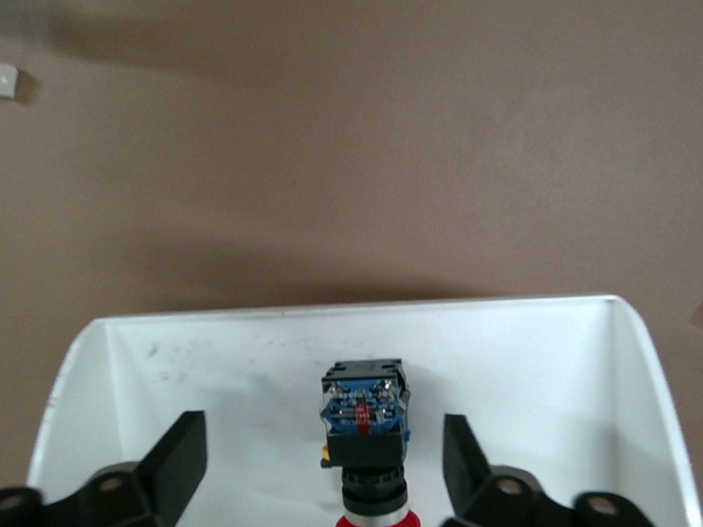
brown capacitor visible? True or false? False.
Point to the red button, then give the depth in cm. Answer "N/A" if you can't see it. column 364, row 429, 19.1 cm
